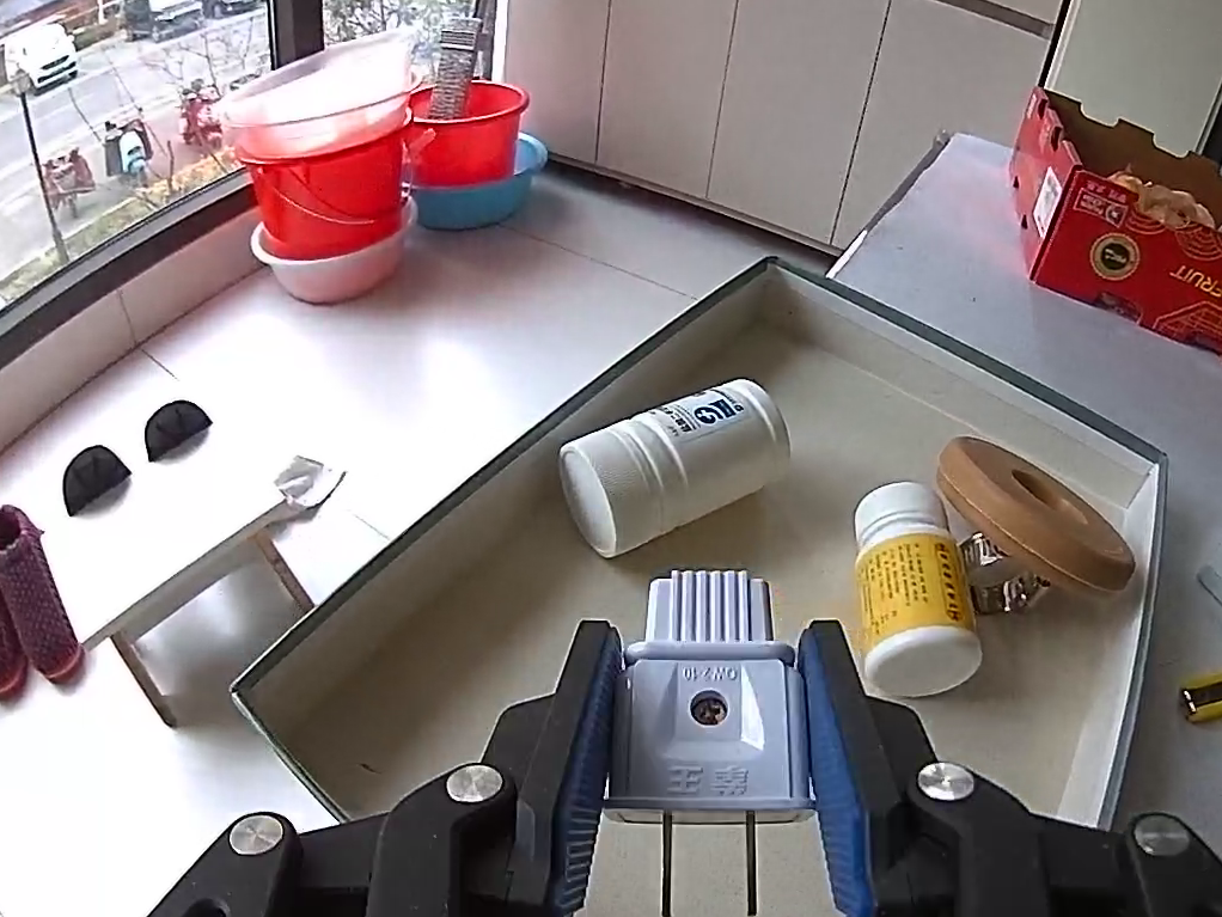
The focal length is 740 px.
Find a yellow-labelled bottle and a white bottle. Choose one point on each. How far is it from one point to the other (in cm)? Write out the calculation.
Yellow-labelled bottle: pixel (910, 590), depth ~ 20.3 cm
White bottle: pixel (671, 464), depth ~ 22.6 cm
Offset in the image plane ~ 7.8 cm
Depth offset = 22.6 - 20.3 = 2.3 cm
Distance = sqrt(offset in the image plane**2 + depth offset**2) = sqrt(7.8**2 + 2.3**2) = 8.1 cm
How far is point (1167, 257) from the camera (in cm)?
39.8
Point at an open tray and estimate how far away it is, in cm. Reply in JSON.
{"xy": [1143, 601], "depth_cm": 21.9}
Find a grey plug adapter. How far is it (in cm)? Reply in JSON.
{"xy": [709, 715], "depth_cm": 10.6}
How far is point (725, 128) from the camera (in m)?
1.363
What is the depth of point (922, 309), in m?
0.392
